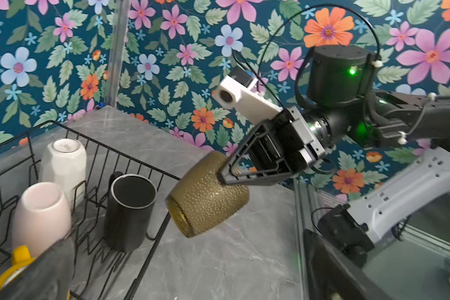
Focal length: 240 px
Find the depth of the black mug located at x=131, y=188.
422 mm.
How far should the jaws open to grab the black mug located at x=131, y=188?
72 mm.
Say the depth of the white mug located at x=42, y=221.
335 mm.
